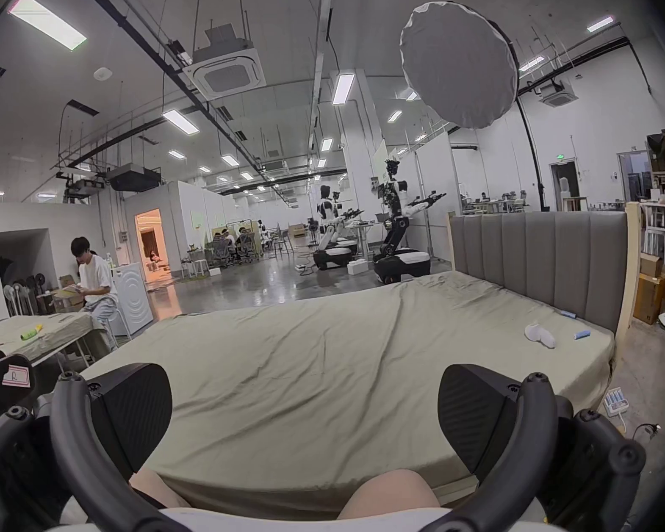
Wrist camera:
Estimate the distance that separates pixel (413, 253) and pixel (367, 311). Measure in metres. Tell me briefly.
I'd say 2.1m.
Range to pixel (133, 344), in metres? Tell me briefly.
Roughly 0.9m from the viewpoint.
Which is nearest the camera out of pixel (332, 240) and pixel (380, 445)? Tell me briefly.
Pretty sure it's pixel (380, 445).
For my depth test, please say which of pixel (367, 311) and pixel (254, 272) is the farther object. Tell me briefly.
Pixel (254, 272) is further.
